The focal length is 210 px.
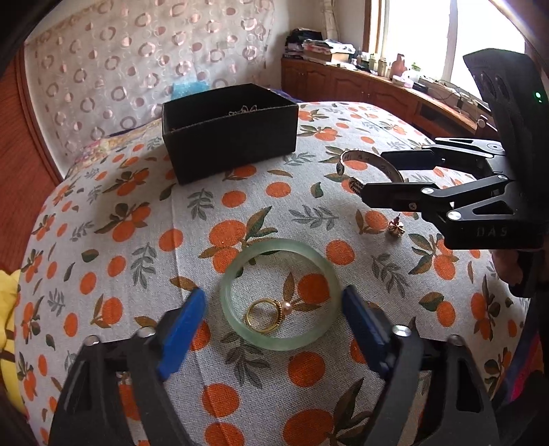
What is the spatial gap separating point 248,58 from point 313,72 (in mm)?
641

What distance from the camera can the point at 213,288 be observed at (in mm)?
125

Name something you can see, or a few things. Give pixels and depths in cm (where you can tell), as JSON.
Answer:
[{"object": "gold pearl ring", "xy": [266, 315]}, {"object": "pale green jade bangle", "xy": [240, 264]}, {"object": "cuff", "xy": [363, 160], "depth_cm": 17.0}, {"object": "cloth", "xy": [103, 213], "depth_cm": 16.6}]

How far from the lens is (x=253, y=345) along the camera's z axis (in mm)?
105

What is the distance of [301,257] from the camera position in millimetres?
140

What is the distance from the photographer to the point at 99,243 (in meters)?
0.143

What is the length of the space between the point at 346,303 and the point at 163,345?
90mm

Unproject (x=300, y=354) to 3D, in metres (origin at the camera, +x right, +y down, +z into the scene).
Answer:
(0.014, 0.066, 0.101)

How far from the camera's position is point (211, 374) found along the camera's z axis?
0.093m

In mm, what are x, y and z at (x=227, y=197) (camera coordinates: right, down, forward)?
(-40, -31, 175)

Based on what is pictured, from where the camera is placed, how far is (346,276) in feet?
0.429

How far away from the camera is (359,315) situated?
0.086 m

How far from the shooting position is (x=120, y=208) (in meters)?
0.170

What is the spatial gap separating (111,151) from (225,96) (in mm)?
1082

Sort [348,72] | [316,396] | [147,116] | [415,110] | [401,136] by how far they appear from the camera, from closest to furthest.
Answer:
[316,396] → [401,136] → [415,110] → [348,72] → [147,116]

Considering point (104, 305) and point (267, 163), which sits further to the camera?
point (267, 163)

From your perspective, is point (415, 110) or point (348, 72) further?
point (348, 72)

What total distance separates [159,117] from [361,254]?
2.121 meters
